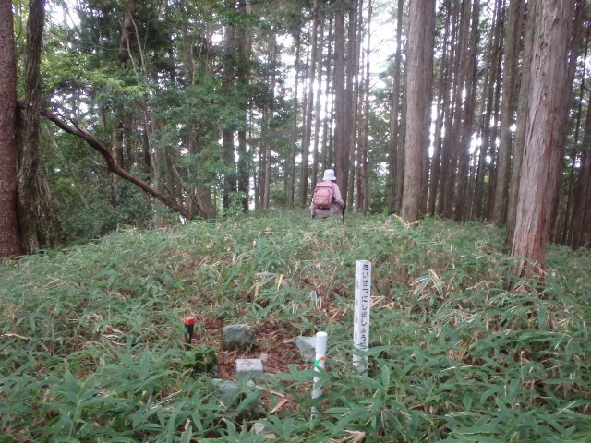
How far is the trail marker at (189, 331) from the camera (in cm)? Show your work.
Edges: (189, 315), (189, 344)
Physical size parallel to the image plane ≈ 19.1 cm
Size in pixels = 344 − 315 = 29 px
Focal length ≈ 480 px
Distance from the camera = focal length × physical size ÷ size in pixels = 480 × 19.1 ÷ 29 = 316.1 cm
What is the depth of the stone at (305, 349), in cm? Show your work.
Edges: (305, 336), (305, 362)
Physical size parallel to the image plane ≈ 17.0 cm
Size in pixels = 362 − 336 = 26 px
Distance from the camera = focal length × physical size ÷ size in pixels = 480 × 17.0 ÷ 26 = 313.8 cm
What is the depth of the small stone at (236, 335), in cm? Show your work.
Edges: (222, 337), (254, 337)
Physical size parallel to the image plane ≈ 21.8 cm
Size in pixels = 254 − 222 = 32 px
Distance from the camera = focal length × physical size ÷ size in pixels = 480 × 21.8 ÷ 32 = 327.0 cm
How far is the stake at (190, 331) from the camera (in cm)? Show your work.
Edges: (190, 315), (187, 344)
Physical size parallel to the image plane ≈ 19.4 cm
Size in pixels = √((190 − 187)² + (344 − 315)²) = 29 px
Distance from the camera = focal length × physical size ÷ size in pixels = 480 × 19.4 ÷ 29 = 321.1 cm
